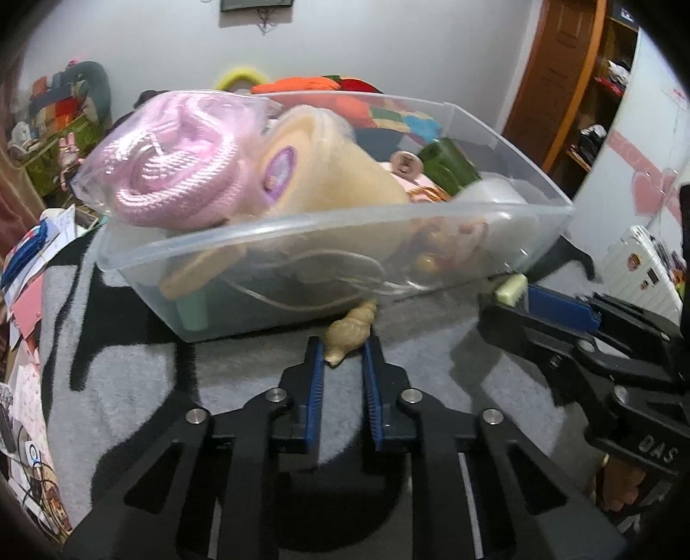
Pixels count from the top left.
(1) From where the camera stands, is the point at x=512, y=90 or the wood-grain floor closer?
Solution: I don't see a wood-grain floor.
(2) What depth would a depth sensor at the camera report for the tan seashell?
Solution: 12.5 cm
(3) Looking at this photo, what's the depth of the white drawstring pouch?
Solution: I can't find the white drawstring pouch in this picture.
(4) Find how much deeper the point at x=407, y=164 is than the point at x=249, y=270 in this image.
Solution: 6.1 cm
